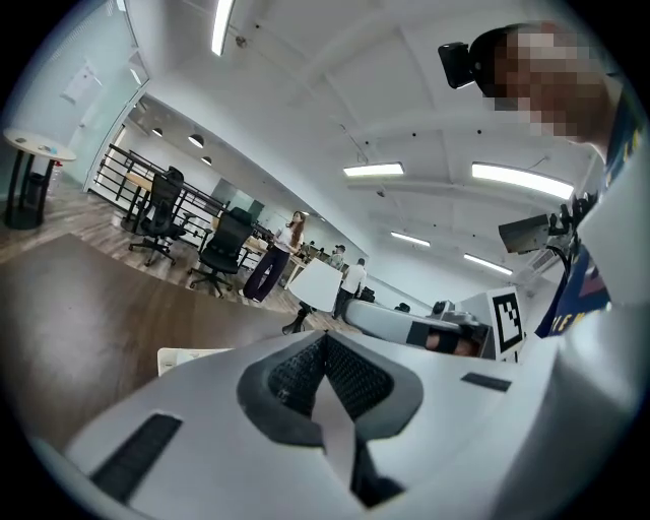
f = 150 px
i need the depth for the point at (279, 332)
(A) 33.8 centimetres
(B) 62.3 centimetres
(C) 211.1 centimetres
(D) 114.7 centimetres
B
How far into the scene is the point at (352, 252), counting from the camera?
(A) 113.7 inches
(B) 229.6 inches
B
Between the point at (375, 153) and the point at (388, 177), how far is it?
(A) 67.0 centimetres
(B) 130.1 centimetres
A
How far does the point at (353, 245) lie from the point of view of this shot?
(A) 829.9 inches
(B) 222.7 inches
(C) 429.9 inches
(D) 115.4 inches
B
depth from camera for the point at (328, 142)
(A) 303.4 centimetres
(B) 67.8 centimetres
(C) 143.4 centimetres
A
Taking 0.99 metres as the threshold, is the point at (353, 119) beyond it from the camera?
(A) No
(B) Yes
B
